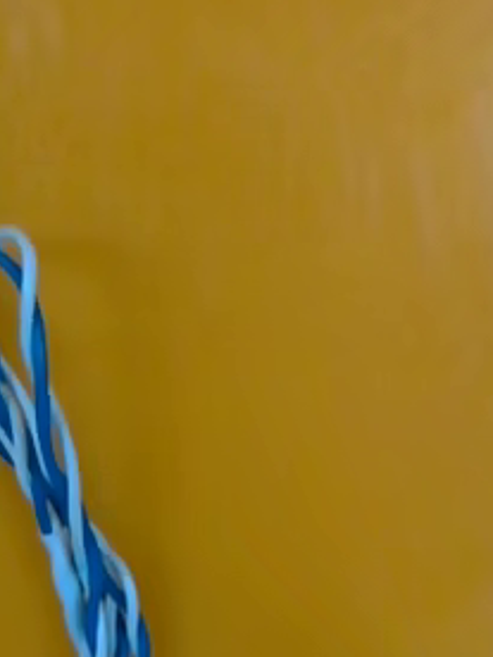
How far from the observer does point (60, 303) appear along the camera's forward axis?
0.090m

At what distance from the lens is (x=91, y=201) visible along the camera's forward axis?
0.089m

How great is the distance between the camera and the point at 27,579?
0.093 metres

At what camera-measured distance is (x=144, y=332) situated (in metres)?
0.091

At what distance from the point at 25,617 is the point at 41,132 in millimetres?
49

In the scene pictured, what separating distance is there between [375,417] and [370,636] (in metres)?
0.023

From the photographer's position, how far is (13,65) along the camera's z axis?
0.086 metres

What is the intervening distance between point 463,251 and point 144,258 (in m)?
0.030

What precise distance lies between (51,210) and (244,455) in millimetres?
30

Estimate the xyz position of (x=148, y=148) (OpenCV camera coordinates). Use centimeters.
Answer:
(-0.9, -1.7, 8.8)

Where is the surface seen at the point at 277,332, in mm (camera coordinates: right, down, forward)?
(3, 0, 92)

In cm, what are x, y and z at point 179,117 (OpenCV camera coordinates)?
(-0.6, -1.9, 8.8)

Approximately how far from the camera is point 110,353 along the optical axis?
91 millimetres

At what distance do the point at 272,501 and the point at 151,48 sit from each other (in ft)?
0.147

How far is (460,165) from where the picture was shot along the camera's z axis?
3.58 inches

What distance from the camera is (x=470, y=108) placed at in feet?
0.296

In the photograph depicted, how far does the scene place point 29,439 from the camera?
0.292 feet

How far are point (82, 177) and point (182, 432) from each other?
2.6 cm
